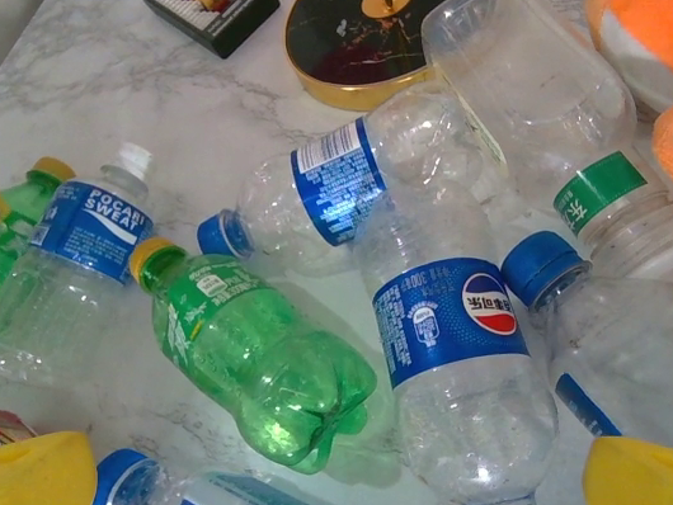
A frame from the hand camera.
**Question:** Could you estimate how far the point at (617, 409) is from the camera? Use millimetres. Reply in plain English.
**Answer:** Maybe 160 mm.

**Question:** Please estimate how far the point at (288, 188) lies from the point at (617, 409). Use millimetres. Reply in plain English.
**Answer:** Roughly 169 mm in a straight line.

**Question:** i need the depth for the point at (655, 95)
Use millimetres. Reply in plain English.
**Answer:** I'd say 211 mm.

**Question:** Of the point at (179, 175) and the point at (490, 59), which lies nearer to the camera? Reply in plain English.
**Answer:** Closer: the point at (490, 59)

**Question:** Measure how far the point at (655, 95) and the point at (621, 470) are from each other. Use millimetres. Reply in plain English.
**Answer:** 186 mm or so.

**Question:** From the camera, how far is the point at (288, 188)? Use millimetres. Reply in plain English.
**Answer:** 252 mm, roughly.

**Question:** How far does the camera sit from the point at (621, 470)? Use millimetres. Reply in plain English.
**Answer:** 82 mm or so.

